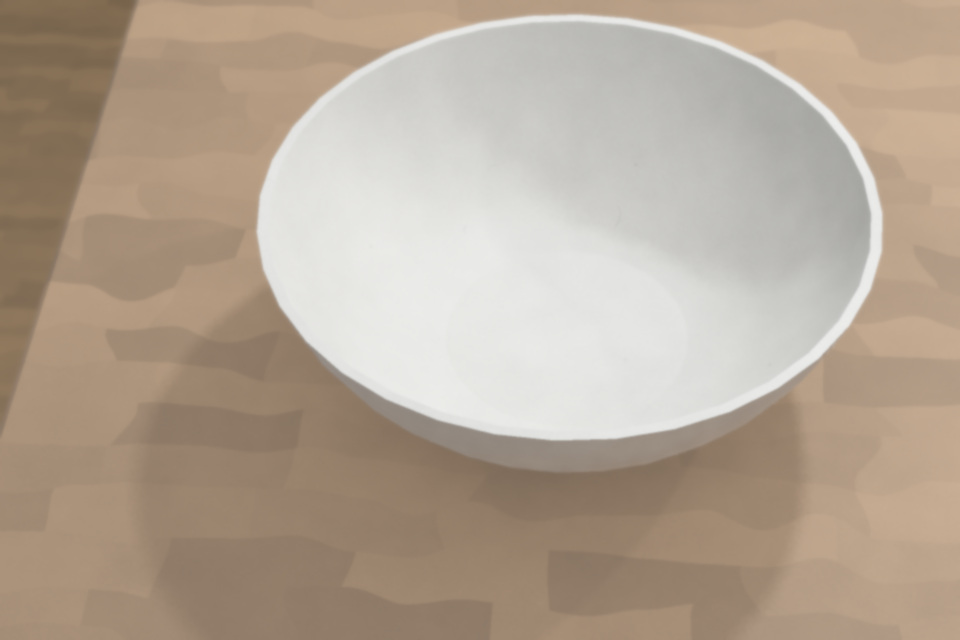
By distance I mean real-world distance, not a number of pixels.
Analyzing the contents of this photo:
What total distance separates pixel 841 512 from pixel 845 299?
0.061 metres

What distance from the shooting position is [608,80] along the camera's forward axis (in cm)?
63.9

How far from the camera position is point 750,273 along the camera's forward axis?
0.614 meters

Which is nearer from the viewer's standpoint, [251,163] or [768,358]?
[768,358]

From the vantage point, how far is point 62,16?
2185 millimetres

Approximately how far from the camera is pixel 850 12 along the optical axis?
0.727 m

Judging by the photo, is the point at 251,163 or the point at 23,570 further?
the point at 251,163

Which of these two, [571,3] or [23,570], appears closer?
[23,570]

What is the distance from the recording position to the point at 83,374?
0.610 metres

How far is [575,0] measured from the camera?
2.415 feet

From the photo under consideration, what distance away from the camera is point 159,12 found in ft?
2.416

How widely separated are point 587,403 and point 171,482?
0.124 m

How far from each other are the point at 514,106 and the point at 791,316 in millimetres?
117

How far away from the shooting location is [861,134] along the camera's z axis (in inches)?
26.78

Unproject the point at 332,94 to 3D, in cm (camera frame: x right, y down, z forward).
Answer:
(-4.5, -6.9, 61.0)

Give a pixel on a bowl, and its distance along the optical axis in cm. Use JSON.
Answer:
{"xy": [569, 238], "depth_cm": 64.0}

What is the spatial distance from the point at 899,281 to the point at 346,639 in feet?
0.704

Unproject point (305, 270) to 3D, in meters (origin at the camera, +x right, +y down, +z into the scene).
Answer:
(-0.051, -0.014, 0.587)
